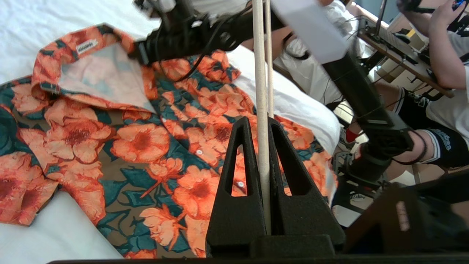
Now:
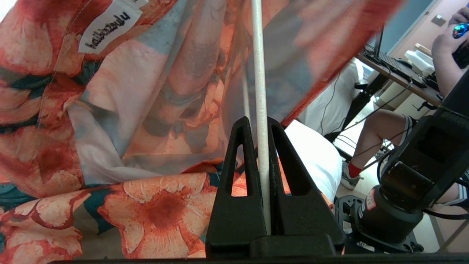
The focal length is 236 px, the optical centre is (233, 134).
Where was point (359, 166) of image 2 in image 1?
[356, 132]
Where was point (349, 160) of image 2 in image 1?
[347, 127]
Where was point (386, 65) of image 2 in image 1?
[384, 42]
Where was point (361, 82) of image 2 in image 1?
[362, 56]
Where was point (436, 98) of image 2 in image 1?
[425, 73]
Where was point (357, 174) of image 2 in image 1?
[353, 139]
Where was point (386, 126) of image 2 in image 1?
[383, 96]
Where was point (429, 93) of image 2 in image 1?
[420, 68]
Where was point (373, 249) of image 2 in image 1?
[357, 185]
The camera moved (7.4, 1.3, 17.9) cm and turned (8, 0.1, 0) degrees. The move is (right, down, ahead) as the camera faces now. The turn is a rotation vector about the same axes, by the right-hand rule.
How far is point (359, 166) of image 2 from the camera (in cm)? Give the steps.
In image 1: (356, 132)
Lens distortion: small
Corrected for the turn = (356, 132) rotated by (-8, -0.1, 0) degrees = (357, 165)
Disparity in x = 357 − 359 = -2 px, too small to triangulate
Depth by eye ≈ 141.5 cm
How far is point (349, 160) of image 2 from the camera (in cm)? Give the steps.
In image 1: (347, 127)
Lens distortion: small
Corrected for the turn = (347, 127) rotated by (-8, -0.1, 0) degrees = (347, 160)
Disparity in x = 347 − 349 = -2 px, too small to triangulate
Depth by eye ≈ 149.7 cm
